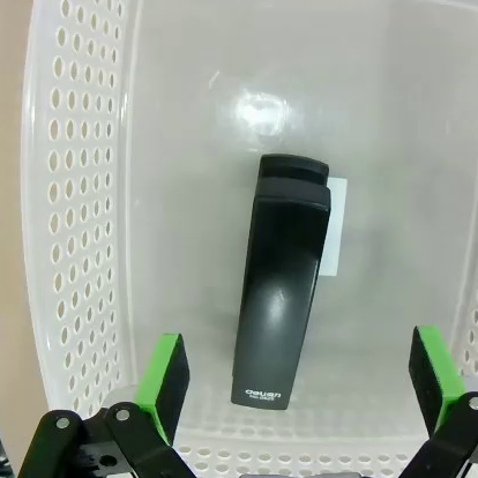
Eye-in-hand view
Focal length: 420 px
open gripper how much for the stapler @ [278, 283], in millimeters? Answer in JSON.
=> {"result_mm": 28}
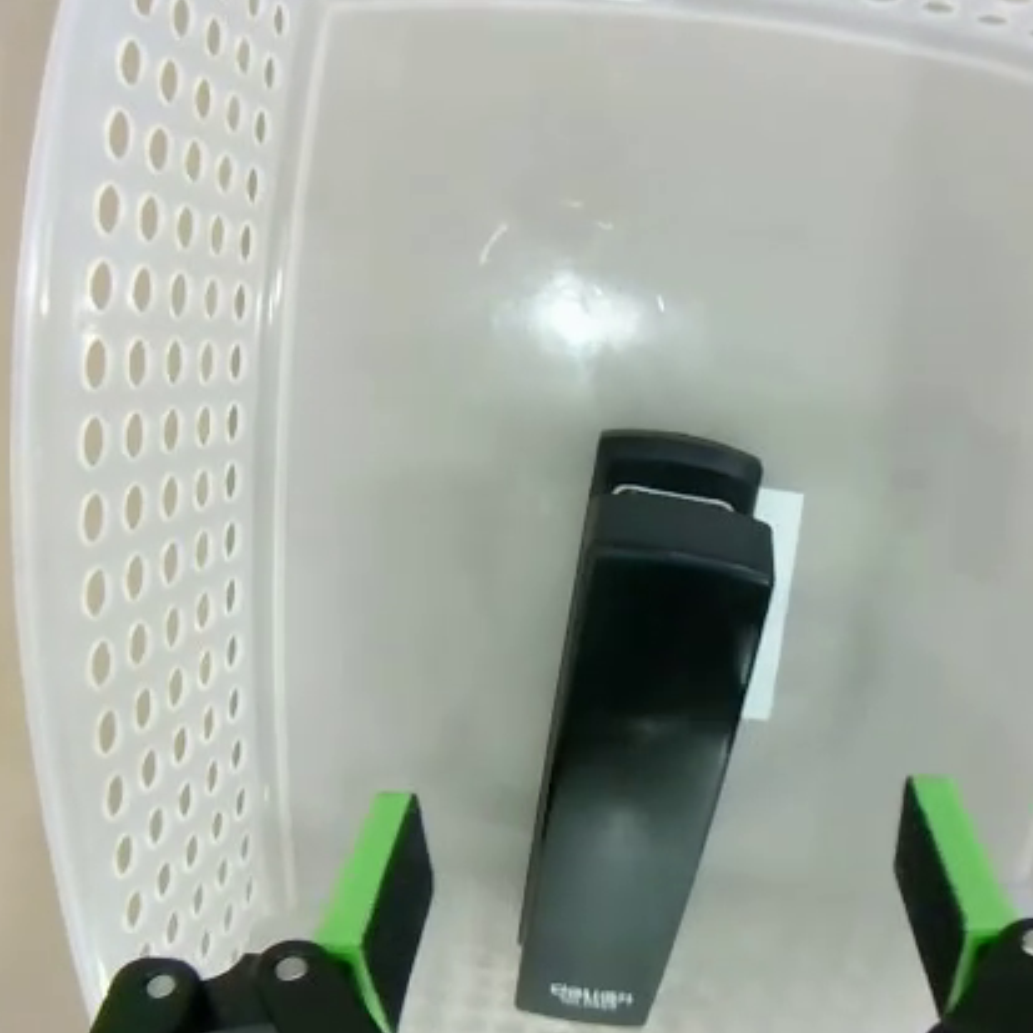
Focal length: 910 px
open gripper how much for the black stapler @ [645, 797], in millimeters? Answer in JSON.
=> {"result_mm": 29}
